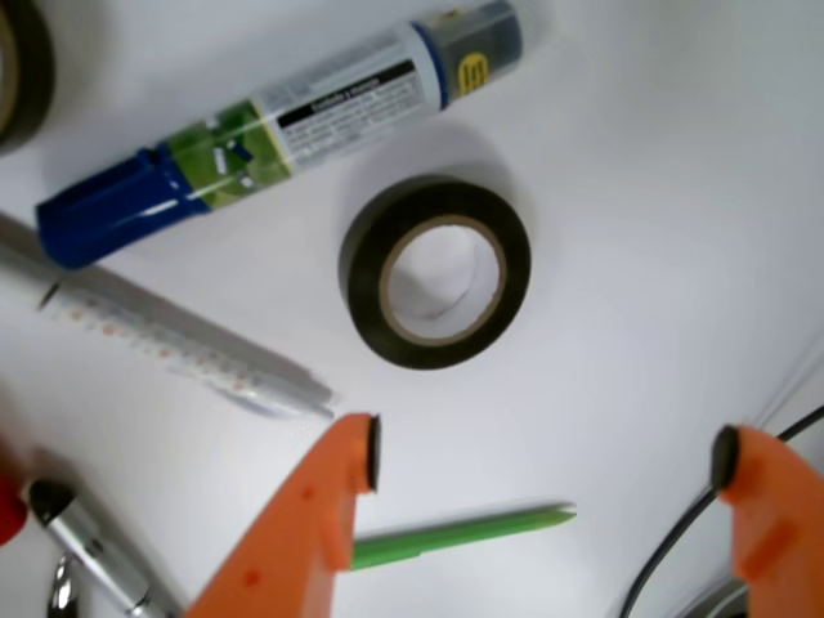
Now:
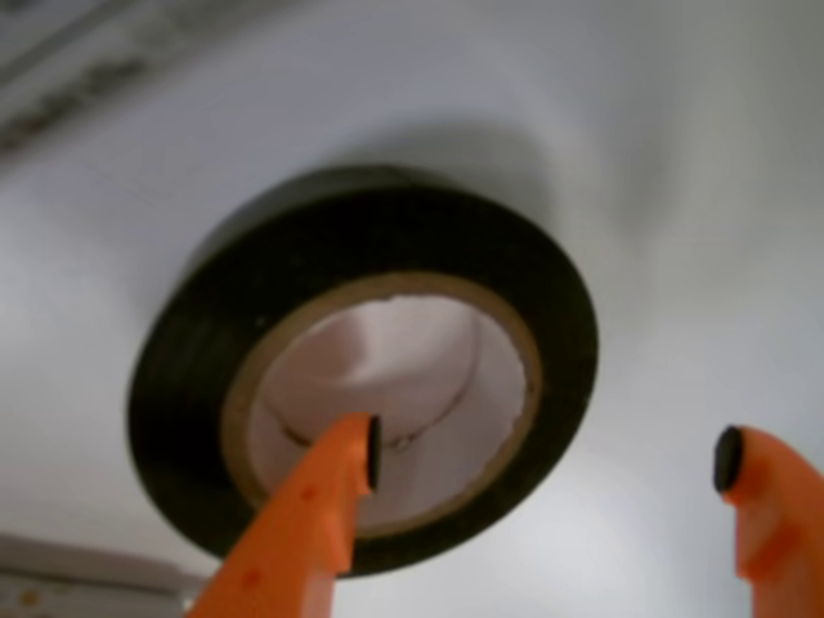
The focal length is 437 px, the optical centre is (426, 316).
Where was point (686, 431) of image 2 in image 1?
[583, 339]
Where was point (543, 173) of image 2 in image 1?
[511, 185]
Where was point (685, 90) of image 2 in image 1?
[574, 154]
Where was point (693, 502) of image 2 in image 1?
[590, 393]
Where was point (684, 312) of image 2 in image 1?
[578, 264]
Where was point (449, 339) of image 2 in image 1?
[463, 261]
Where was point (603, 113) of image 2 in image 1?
[537, 162]
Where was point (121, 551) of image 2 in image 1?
[296, 356]
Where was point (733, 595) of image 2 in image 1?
[625, 484]
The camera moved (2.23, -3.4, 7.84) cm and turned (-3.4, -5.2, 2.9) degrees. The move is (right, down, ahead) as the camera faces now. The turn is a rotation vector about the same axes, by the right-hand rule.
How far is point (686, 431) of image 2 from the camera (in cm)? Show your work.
In image 1: (583, 339)
Lens distortion: small
Without the rotation = (583, 339) rotated by (3.4, 5.2, -2.9) degrees = (630, 304)
Disparity in y = 304 − 431 = -127 px
Pixels from centre = 304 − 316 = -12 px
Depth = (focal length × move down − pixels from centre × move ahead) ÷ disparity = (437 × (-3.4) − (-12) × 7.84) ÷ (-127) = (-1485.8 − (-94.08)) ÷ (-127) = -1391.72 ÷ (-127) = 11.0 cm
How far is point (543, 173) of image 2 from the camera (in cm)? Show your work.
In image 1: (511, 185)
Lens distortion: small
Without the rotation = (511, 185) rotated by (3.4, 5.2, -2.9) degrees = (547, 148)
Disparity in y = 148 − 173 = -25 px
Pixels from centre = 148 − 316 = -168 px
Depth = (focal length × move down − pixels from centre × move ahead) ÷ disparity = (437 × (-3.4) − (-168) × 7.84) ÷ (-25) = (-1485.8 − (-1317.12)) ÷ (-25) = -168.68 ÷ (-25) = 6.7 cm
